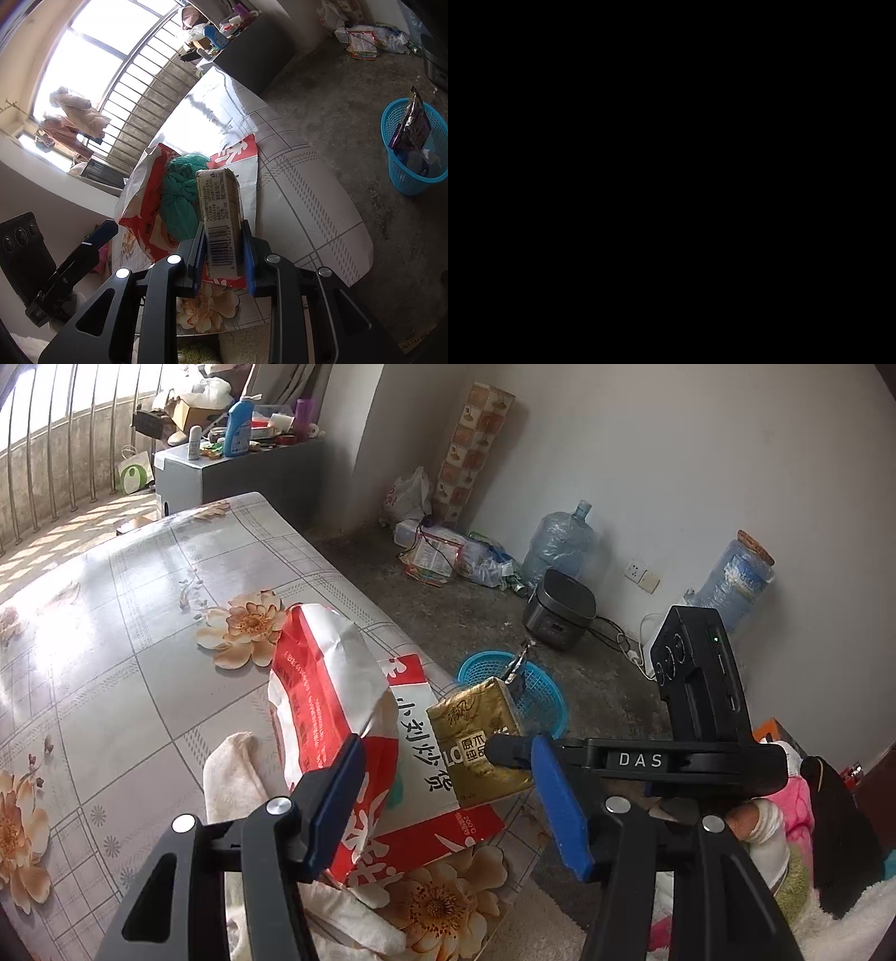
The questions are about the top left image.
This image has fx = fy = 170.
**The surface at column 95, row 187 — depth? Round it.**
139 cm

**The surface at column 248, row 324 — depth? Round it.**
12 cm

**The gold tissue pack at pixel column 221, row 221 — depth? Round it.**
11 cm

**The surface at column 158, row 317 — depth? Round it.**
4 cm

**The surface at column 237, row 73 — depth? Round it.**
92 cm

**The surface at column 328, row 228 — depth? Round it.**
11 cm

